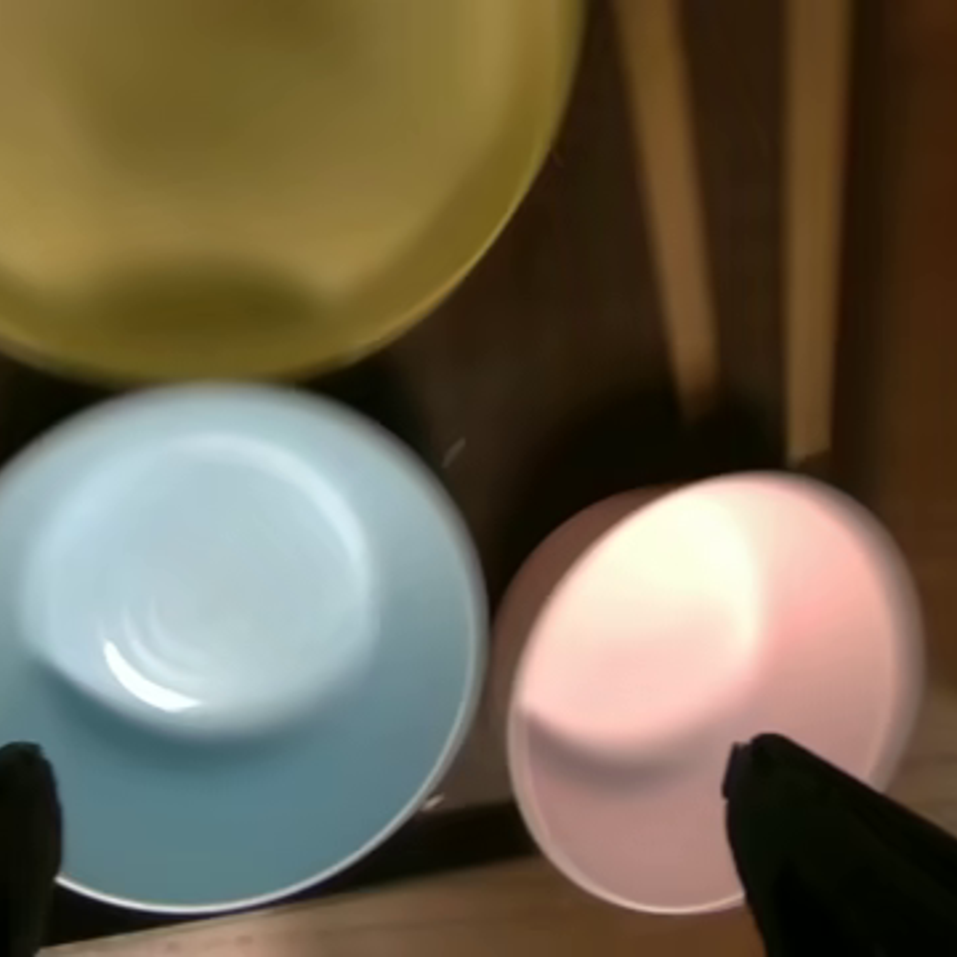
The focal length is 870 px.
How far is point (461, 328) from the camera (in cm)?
24.1
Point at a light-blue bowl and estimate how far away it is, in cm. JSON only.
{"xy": [206, 610], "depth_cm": 22.6}
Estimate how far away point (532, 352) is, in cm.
24.7
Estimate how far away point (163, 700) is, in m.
0.23
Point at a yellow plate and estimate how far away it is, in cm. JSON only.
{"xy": [187, 187], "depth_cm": 21.5}
